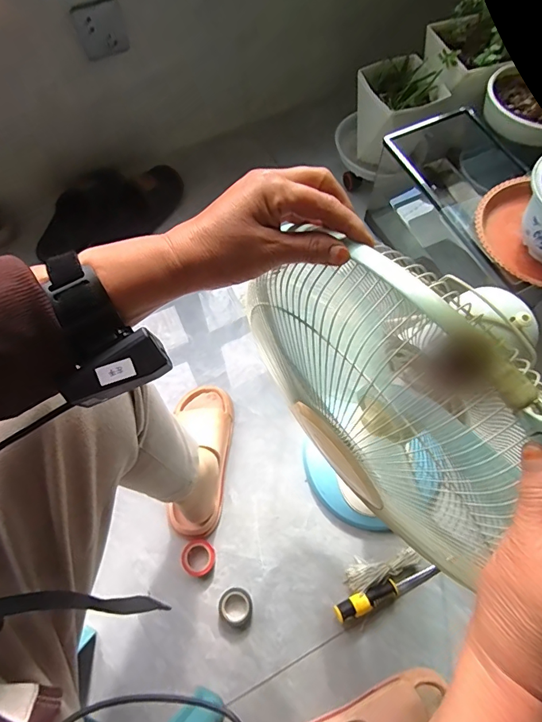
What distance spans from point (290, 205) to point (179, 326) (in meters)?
0.645

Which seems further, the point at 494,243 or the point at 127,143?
the point at 127,143

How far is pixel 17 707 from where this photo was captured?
1.015 feet

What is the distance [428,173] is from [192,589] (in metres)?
1.000

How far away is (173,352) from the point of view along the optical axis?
0.887 meters

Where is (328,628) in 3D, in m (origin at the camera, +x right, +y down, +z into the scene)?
(0.094, 0.436, 0.701)

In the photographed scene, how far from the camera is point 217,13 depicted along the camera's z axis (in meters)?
0.878

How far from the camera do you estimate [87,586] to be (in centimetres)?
39.0

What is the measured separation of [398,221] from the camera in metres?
1.028

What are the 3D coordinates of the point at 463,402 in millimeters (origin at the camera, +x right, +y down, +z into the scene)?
(185, 40, 414)

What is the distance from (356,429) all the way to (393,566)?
0.405m

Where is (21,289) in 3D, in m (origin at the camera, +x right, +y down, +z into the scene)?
(-0.147, -0.042, 0.253)

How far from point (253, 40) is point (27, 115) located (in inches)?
20.70

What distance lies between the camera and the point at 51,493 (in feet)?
1.182

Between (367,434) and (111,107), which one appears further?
(111,107)

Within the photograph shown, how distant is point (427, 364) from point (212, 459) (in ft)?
1.406

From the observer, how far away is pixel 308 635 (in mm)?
699

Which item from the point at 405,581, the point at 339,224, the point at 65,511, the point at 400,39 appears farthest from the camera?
the point at 400,39

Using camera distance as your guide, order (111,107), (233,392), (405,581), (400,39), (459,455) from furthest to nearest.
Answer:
(400,39)
(111,107)
(233,392)
(405,581)
(459,455)

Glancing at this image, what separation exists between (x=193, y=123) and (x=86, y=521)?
1015 mm

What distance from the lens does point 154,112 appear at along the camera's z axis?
1.000 m

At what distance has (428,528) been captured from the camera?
41.8cm

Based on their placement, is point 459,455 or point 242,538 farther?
point 242,538
